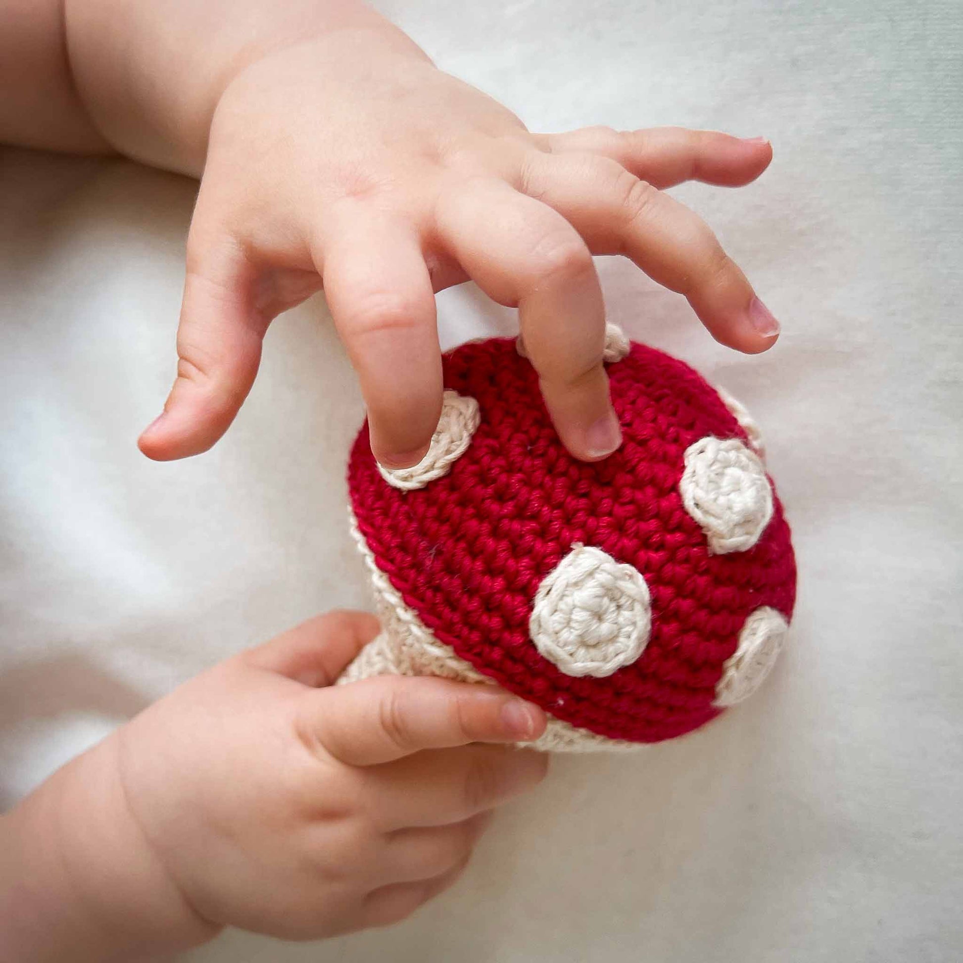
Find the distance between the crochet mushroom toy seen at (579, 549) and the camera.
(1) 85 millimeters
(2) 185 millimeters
(2)
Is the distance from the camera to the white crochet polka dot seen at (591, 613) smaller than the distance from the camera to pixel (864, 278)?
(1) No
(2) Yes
(2)
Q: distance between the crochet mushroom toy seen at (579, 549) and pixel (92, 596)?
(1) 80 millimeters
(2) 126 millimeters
(2)
